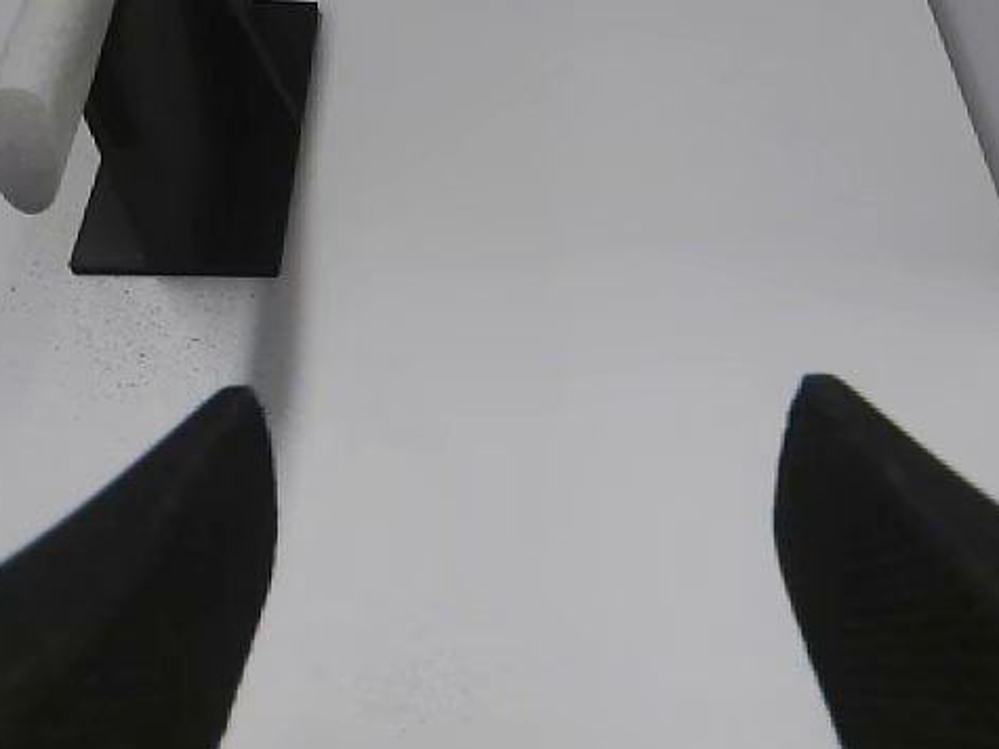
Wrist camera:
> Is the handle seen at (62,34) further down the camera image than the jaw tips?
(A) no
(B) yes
(A) no
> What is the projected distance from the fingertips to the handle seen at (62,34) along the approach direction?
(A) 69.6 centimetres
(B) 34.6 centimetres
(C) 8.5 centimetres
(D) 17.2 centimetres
(D) 17.2 centimetres
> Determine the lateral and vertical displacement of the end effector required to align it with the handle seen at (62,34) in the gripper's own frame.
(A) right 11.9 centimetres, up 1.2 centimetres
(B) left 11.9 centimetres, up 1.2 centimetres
(B) left 11.9 centimetres, up 1.2 centimetres
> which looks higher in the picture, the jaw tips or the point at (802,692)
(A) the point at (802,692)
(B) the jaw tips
(B) the jaw tips
